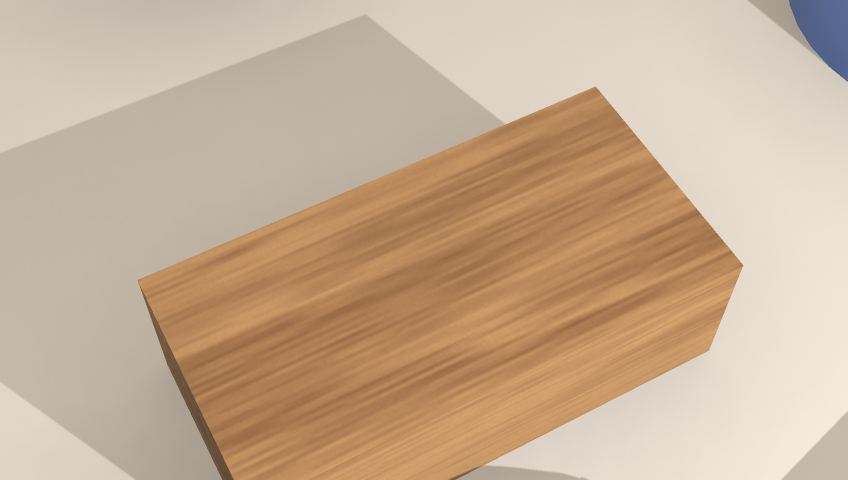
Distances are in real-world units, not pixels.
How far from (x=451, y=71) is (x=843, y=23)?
0.096 m

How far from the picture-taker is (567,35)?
1.022 feet

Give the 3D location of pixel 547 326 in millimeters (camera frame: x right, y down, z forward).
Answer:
(23, 16, 223)

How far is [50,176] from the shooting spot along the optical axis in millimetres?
285

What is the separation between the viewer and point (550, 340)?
0.222 m

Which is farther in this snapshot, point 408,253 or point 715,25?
point 715,25

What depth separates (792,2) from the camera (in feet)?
1.036

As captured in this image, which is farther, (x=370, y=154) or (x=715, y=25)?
(x=715, y=25)

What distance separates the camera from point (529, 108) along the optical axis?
29.7 cm

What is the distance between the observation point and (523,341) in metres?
0.222

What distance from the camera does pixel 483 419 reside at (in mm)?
225

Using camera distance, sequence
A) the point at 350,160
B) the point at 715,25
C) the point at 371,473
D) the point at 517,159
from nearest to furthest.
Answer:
the point at 371,473
the point at 517,159
the point at 350,160
the point at 715,25

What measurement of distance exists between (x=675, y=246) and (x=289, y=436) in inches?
3.25

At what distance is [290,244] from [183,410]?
0.148 feet

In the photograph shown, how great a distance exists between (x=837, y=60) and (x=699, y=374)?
0.321 ft

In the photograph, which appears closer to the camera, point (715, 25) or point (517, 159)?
point (517, 159)

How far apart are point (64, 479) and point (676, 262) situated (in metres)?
0.128

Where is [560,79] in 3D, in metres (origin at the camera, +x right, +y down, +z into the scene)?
(0.034, -0.040, 0.303)

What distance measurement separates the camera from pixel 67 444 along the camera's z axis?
9.68 inches

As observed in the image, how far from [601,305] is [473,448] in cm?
3.7

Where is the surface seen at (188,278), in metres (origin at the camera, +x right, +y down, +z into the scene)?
(-0.045, 0.007, 0.229)

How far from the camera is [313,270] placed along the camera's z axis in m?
0.230

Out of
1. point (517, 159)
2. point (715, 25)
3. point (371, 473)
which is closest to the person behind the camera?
point (371, 473)
